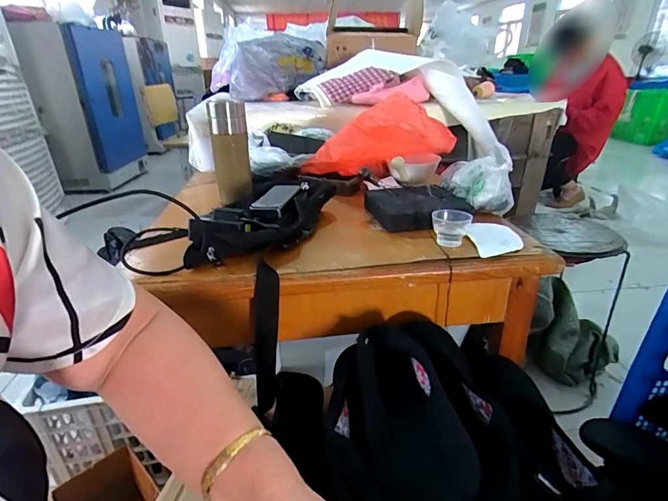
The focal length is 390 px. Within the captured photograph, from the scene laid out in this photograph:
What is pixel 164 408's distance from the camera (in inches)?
11.41

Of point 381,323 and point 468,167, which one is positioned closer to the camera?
point 381,323

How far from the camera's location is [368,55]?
1.084 metres

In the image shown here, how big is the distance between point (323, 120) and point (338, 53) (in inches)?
17.97

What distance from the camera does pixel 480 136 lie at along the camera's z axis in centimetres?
109.9

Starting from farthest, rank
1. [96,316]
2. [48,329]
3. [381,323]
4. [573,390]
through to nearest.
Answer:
[573,390] > [381,323] > [96,316] > [48,329]

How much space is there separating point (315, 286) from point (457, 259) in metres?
0.200

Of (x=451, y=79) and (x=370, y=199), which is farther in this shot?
(x=451, y=79)

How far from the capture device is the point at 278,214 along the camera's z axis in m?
0.589

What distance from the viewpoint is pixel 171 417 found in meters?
0.287

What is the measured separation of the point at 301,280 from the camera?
510 millimetres

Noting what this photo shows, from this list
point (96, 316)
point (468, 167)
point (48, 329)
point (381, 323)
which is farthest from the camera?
point (468, 167)

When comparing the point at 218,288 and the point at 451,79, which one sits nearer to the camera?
the point at 218,288

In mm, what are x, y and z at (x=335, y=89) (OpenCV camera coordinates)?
(4, -423, 1023)

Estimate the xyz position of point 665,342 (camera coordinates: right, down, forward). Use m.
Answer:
(0.589, 0.164, 0.691)

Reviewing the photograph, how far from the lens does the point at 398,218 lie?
62.0cm

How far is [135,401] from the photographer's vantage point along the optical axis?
30.1cm

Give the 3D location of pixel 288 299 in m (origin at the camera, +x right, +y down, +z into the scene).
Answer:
(-0.061, 0.065, 0.520)

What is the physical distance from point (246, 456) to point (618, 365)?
1.189m

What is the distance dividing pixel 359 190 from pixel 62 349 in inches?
25.31

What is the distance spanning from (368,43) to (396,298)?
40.35 inches

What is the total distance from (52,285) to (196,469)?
15.6 centimetres

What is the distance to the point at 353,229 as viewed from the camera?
0.643m
